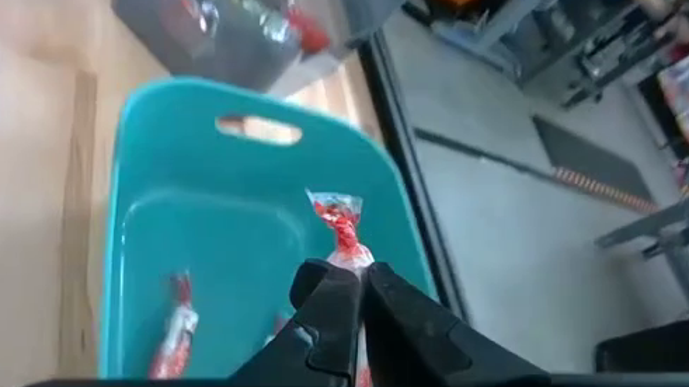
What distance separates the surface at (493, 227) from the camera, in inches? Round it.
Somewhere near 80 in.
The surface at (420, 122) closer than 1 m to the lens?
No
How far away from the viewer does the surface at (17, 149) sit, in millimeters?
About 218 mm.
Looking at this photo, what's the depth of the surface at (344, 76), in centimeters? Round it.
42 cm or so.
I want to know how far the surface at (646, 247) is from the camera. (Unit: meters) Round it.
Maybe 2.92 m.
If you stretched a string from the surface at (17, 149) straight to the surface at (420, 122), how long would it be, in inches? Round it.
approx 77 in
